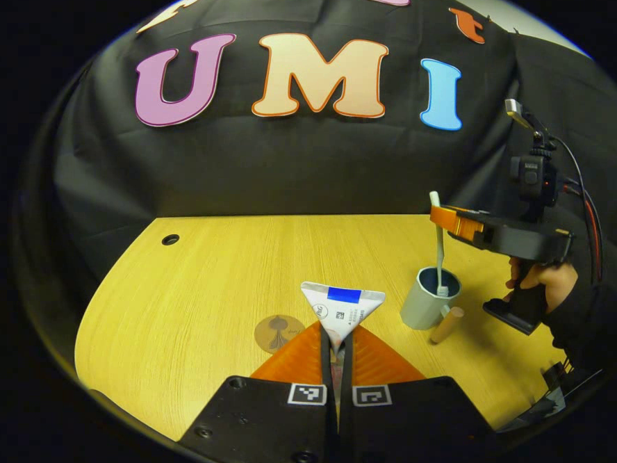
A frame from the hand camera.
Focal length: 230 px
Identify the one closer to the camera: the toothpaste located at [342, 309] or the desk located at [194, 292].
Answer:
the toothpaste
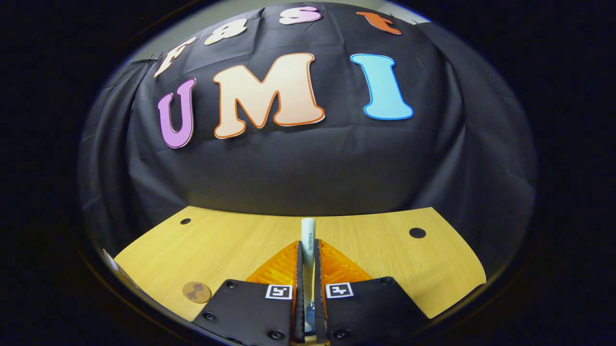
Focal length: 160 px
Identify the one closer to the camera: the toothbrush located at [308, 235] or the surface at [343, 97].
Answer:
the toothbrush located at [308, 235]
